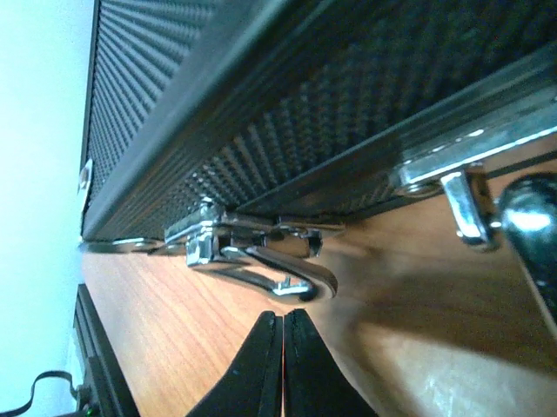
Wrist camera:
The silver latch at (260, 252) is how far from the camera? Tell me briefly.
Around 7.6 cm.
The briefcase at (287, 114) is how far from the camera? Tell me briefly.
Around 4.2 cm.
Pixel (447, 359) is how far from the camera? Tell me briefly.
Around 7.2 cm.
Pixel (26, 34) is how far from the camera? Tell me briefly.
Around 45.2 cm.
